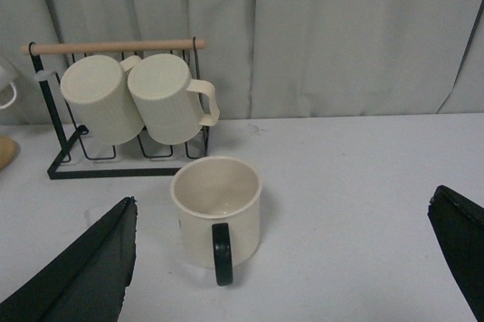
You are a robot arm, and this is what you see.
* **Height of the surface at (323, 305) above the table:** 0 millimeters
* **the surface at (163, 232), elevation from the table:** 0 millimeters
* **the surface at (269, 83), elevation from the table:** 80 millimeters
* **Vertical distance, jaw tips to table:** 261 millimeters
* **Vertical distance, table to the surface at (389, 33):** 164 millimeters
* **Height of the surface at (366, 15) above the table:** 193 millimeters
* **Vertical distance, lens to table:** 331 millimeters
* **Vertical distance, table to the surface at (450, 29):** 171 millimeters
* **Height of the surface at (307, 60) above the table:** 121 millimeters
